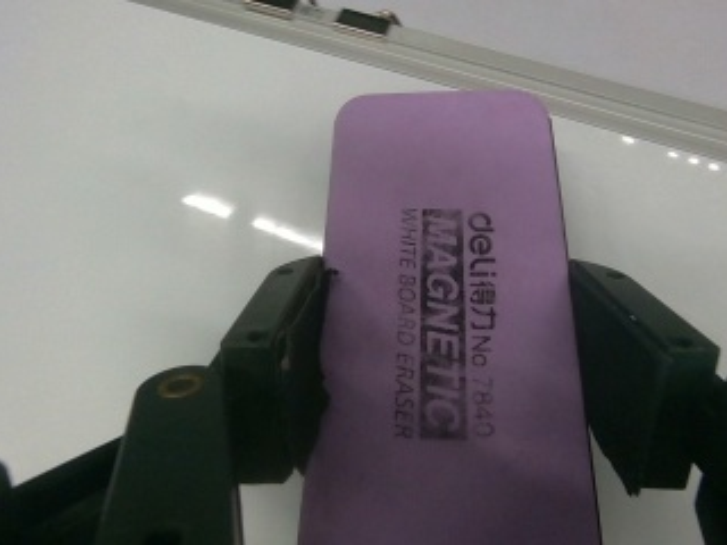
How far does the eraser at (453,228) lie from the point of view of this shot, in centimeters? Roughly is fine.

9

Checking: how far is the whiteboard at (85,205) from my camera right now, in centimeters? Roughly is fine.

15

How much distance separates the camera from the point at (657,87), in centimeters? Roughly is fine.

16

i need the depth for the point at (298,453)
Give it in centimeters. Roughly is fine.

7

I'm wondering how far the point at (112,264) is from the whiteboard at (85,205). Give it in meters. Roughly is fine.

0.02

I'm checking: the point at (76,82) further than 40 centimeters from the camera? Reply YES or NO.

NO

